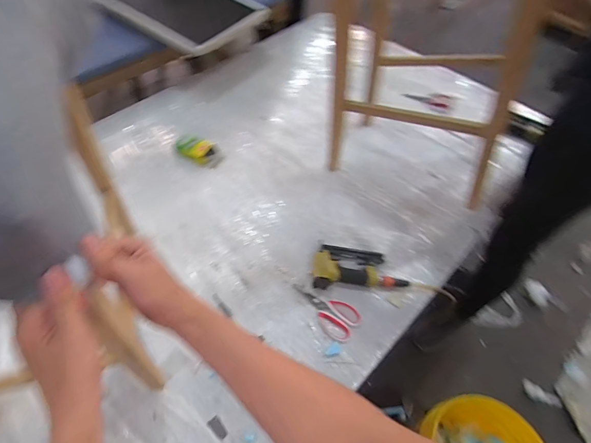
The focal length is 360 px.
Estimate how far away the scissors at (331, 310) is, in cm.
91.4
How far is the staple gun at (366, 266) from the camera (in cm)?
96.3
